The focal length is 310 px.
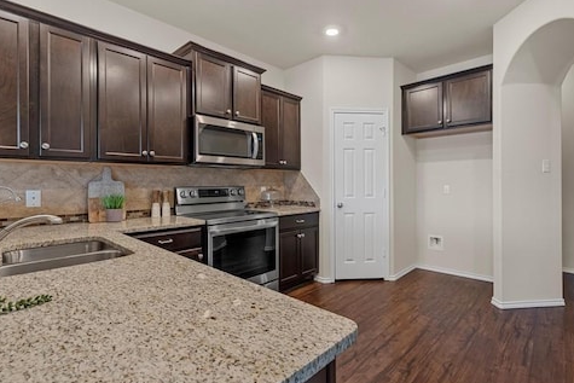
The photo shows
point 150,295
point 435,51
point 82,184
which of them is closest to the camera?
point 150,295

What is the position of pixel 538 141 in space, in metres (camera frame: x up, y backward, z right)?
(0.46, -2.55, 2.32)

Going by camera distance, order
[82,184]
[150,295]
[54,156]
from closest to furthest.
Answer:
1. [150,295]
2. [54,156]
3. [82,184]

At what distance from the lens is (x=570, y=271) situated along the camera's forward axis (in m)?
3.49

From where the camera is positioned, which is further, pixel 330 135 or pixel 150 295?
pixel 330 135

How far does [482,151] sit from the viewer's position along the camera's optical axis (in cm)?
336

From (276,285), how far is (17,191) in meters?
2.12

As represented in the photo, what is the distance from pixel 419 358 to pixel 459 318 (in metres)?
0.79

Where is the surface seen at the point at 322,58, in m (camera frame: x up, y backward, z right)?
(1.58, -3.55, 0.43)

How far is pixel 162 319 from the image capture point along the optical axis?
0.73 metres

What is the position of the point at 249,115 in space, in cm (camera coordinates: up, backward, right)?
(77, -312, -35)

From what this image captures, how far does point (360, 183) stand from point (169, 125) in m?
2.10

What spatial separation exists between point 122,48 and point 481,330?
350cm

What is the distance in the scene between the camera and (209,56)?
9.29ft

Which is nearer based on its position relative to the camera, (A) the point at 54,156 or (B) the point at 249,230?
(A) the point at 54,156

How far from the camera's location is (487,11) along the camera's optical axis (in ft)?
8.05

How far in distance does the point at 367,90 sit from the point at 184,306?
11.0 ft

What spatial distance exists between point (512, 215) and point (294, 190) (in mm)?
2412

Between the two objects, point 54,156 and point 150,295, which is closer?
point 150,295

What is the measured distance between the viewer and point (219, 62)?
9.47 ft

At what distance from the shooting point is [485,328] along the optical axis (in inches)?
90.2

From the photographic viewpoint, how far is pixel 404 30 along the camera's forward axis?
2866mm

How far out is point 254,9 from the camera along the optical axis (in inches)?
105
